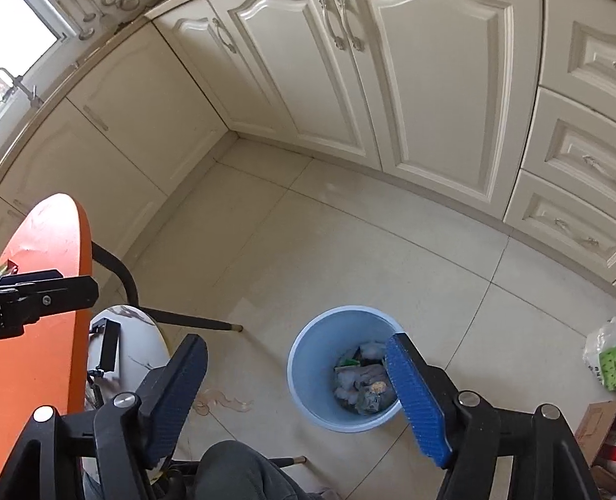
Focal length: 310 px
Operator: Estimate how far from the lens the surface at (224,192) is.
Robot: Maybe 115.0 centimeters.
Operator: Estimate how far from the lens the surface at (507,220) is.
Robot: Maybe 65.0 centimeters.
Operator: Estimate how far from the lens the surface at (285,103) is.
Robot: Maybe 84.8 centimeters.
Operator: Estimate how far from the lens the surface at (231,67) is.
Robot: Maybe 81.0 centimeters.
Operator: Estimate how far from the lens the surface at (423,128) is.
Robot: Maybe 60.8 centimeters.
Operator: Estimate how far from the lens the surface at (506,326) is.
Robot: Maybe 62.5 centimeters.
